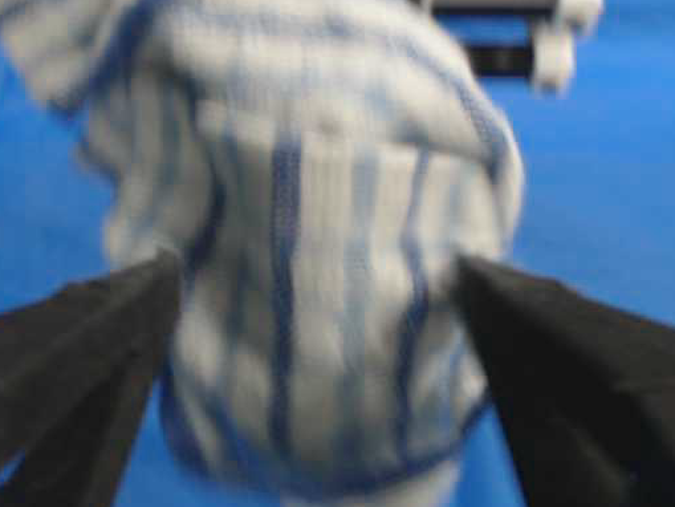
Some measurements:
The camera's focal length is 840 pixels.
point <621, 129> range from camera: 0.553 metres
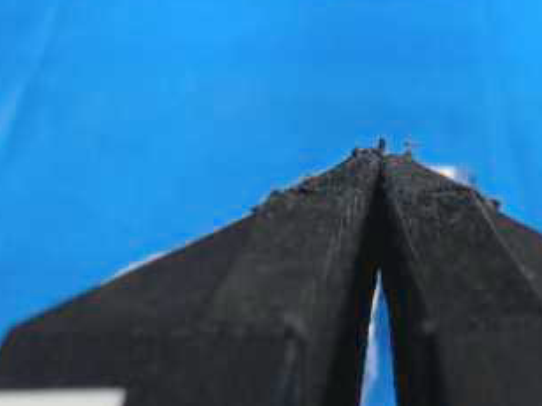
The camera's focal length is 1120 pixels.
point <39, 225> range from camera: 0.128 metres
